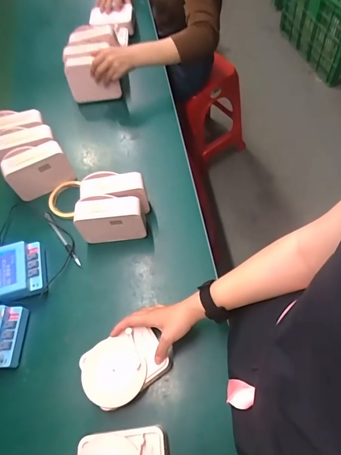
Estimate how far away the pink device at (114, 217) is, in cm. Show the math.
Opposite edges: (73, 222), (144, 215)
Physical size across the view ≈ 14.5 cm
Size in the image = √((144 − 73)² + (222 − 215)²) = 71 px
Focal length ≈ 320 px
Distance from the camera = focal length × physical size / size in the image = 320 × 14.5 / 71 = 65.4 cm
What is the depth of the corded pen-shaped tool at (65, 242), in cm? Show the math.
Opposite edges: (45, 212), (81, 267)
Physical size across the view ≈ 13.8 cm
Size in the image = √((81 − 45)² + (267 − 212)²) = 66 px
Distance from the camera = focal length × physical size / size in the image = 320 × 13.8 / 66 = 66.9 cm
